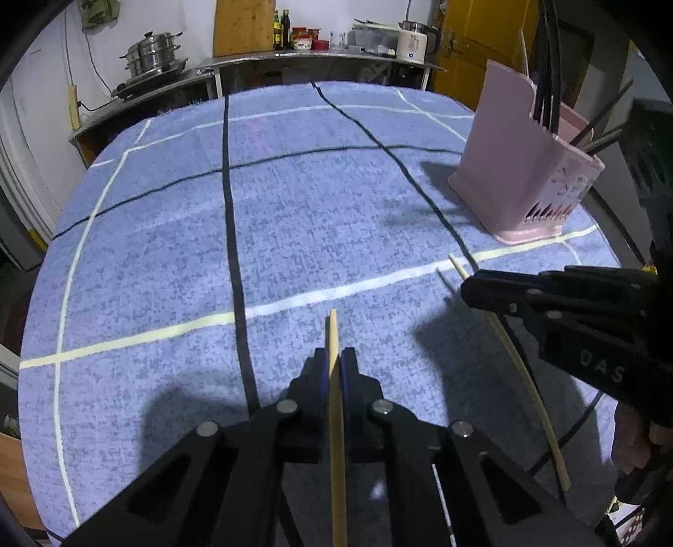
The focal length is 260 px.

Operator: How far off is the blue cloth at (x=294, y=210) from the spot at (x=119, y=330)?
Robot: 152 mm
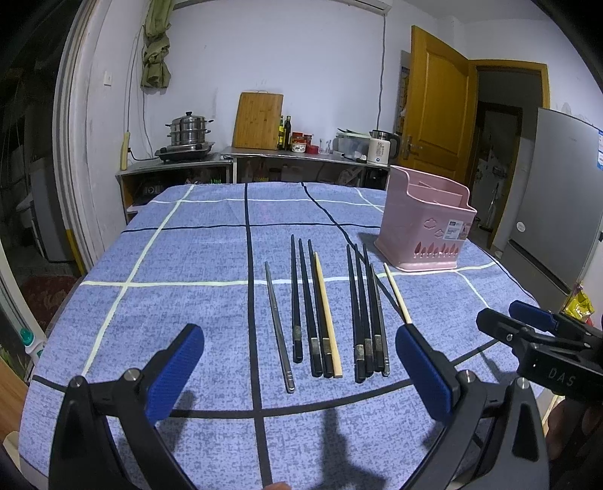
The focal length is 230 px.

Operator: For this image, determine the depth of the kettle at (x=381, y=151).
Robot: 1298 mm
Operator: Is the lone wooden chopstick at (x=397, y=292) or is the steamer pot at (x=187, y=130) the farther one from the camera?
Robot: The steamer pot
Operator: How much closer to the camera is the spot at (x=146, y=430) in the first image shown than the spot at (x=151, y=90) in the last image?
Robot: 1009 mm
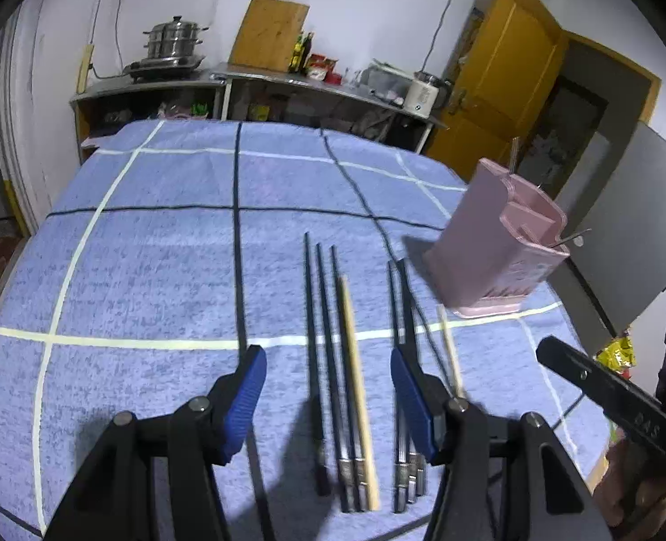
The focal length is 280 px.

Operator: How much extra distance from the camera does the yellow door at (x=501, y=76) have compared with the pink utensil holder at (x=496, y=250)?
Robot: 875 mm
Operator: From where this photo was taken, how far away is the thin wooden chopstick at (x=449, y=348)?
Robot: 228 mm
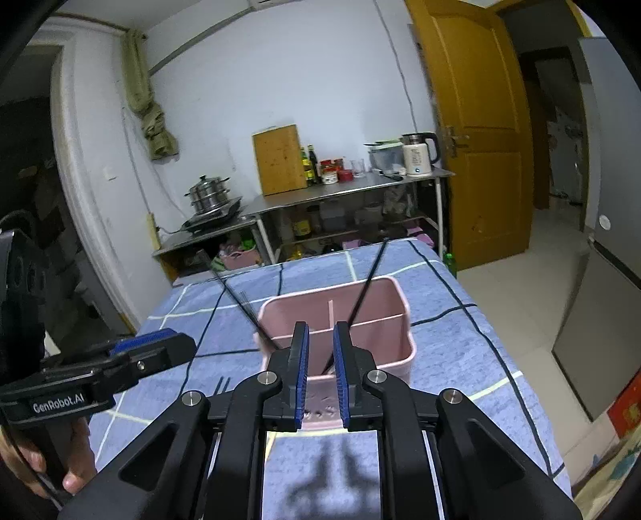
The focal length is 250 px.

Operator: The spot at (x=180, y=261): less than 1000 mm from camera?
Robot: No
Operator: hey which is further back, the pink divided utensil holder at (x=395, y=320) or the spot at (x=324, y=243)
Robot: The spot at (x=324, y=243)
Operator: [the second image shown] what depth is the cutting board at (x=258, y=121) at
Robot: 1411 mm
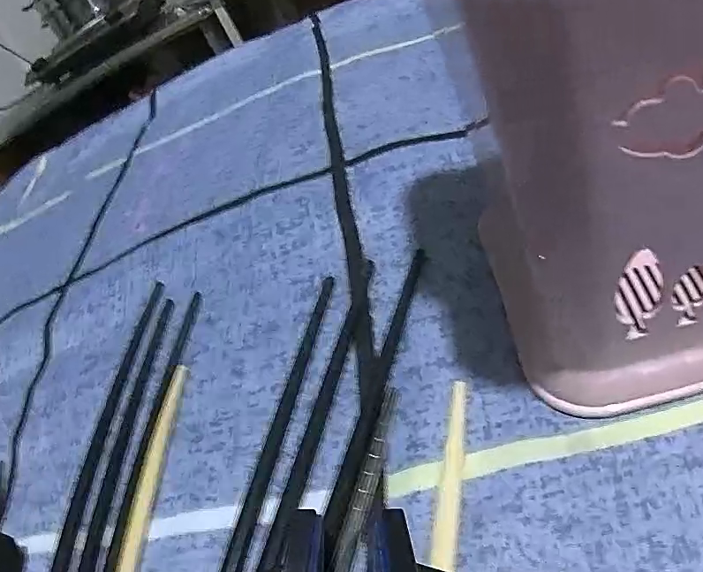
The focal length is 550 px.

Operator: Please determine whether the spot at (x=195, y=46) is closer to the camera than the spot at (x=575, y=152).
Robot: No
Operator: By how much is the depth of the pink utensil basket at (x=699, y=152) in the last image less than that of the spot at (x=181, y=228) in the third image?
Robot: 153 mm
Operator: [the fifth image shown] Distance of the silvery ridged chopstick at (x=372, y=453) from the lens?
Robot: 139 mm
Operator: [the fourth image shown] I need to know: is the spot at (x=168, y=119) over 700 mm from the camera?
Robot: Yes
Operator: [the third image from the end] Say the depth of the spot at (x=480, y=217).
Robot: 234 mm
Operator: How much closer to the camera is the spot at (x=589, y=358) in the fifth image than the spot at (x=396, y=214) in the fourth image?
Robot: 1403 mm
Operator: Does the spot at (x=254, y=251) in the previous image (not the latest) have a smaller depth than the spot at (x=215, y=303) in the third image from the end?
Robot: No
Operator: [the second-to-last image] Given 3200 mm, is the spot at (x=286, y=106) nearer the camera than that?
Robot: Yes
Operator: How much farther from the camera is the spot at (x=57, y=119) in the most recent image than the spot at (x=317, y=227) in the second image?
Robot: 833 mm
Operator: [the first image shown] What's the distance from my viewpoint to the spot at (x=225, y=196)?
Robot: 191 mm
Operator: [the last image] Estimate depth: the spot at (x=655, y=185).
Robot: 85 mm
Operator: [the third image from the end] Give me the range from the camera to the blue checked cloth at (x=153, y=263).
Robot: 196 mm
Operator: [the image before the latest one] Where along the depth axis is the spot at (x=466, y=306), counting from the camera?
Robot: 351 mm
